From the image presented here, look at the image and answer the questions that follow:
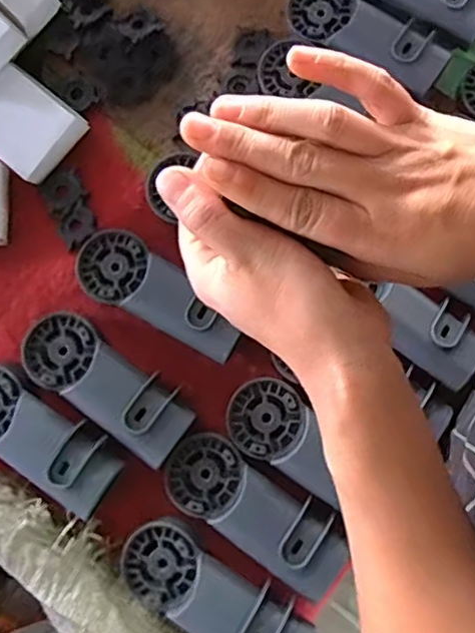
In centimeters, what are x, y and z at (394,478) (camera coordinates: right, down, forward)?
(6.7, 6.7, 25.7)

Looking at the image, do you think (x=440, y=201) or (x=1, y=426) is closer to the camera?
(x=440, y=201)

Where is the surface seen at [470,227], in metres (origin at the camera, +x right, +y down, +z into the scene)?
(0.098, -0.037, 0.243)

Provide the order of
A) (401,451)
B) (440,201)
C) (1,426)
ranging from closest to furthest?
(440,201) < (401,451) < (1,426)

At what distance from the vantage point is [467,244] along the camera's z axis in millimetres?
246

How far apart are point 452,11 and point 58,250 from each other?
0.430m

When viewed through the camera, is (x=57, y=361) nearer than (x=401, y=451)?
No

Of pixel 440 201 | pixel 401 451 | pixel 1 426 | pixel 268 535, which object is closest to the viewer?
pixel 440 201

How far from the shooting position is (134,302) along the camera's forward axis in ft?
1.758

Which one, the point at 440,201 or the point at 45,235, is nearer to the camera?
the point at 440,201

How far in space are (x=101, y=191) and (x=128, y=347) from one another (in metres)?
0.148

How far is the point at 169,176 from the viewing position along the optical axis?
254 millimetres

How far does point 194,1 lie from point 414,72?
0.235 meters

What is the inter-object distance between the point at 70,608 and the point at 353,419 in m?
0.375

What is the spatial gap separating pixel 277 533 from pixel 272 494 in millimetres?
29

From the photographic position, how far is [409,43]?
0.514m

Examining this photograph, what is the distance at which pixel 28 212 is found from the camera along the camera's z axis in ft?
1.908

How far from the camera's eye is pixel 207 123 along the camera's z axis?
0.237 metres

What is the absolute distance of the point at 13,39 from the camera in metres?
0.538

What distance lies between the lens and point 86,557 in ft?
1.781

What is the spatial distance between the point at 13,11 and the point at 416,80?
378mm

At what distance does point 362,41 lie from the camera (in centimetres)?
52.2

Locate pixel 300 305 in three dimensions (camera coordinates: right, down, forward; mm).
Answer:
(26, -5, 248)
